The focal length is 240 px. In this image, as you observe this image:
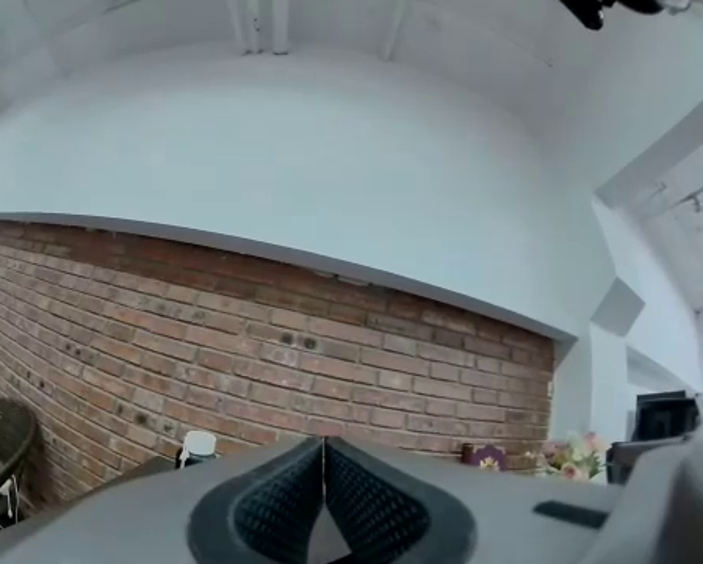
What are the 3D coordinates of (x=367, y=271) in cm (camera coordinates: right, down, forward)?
(4.6, -3.0, 70.0)

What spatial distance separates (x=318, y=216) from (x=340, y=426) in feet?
2.061

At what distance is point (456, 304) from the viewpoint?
0.782 meters

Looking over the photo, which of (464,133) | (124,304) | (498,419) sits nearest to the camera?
(124,304)

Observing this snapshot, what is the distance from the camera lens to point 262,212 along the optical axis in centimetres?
67.0

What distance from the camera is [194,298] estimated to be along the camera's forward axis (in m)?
0.659

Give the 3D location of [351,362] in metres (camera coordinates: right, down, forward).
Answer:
(0.003, 0.246, 0.694)

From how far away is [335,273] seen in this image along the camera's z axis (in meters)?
0.735

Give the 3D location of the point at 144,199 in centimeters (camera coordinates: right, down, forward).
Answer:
(-67.0, -30.2, 60.7)

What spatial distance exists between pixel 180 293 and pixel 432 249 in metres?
0.827

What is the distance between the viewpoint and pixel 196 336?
0.616 m

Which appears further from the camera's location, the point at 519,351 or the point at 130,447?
the point at 519,351

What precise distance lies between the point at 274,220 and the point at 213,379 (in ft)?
1.668

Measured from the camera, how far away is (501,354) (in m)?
0.832

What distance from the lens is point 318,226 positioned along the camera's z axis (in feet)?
2.263

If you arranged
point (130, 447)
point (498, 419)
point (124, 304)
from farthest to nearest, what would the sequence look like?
point (498, 419)
point (124, 304)
point (130, 447)

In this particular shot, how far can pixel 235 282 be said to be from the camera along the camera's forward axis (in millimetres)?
710

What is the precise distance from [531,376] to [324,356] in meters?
0.867

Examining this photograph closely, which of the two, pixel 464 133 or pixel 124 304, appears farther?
pixel 464 133

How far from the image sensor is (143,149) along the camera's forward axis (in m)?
0.688

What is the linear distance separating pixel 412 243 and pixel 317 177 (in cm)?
37.6

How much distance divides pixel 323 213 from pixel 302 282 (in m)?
0.228

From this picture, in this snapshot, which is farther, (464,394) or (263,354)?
(464,394)
